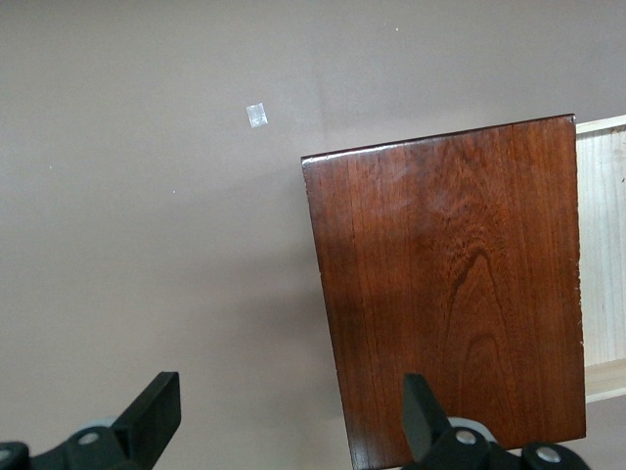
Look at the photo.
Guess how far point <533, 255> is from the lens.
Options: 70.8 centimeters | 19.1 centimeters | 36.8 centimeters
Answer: 36.8 centimeters
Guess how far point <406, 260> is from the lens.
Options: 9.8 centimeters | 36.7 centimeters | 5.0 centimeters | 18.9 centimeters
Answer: 36.7 centimeters
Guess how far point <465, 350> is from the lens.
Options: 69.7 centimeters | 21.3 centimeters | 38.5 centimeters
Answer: 38.5 centimeters
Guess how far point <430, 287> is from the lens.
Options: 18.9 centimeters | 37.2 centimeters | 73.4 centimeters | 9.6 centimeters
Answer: 37.2 centimeters
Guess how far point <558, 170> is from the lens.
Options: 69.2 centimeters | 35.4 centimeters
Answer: 35.4 centimeters
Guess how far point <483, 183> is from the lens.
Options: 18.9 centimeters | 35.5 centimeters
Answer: 35.5 centimeters
